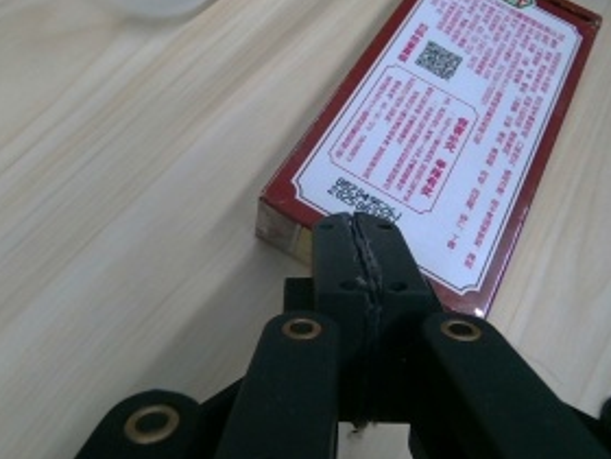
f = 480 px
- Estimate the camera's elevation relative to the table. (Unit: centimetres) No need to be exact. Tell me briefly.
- The lens's height over the table is 12 cm.
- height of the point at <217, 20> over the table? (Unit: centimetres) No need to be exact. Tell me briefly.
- The point at <217, 20> is 0 cm above the table.
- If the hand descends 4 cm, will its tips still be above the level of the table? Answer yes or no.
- No
